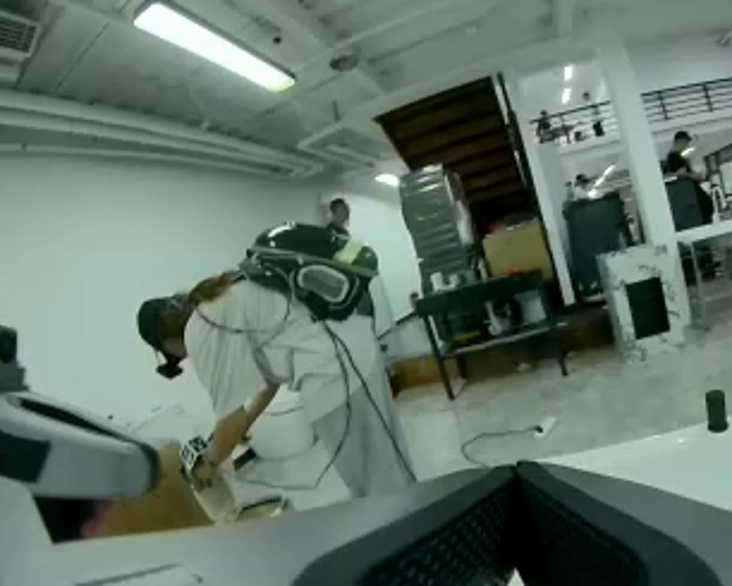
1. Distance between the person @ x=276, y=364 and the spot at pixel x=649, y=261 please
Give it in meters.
2.364 meters
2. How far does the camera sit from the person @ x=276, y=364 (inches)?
46.9 inches
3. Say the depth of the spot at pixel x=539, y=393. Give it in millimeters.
2223 millimeters
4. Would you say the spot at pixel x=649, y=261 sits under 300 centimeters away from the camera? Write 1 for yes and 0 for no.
1
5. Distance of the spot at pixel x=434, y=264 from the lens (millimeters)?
3100 millimeters
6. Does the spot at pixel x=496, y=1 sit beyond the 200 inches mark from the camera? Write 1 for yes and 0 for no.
0
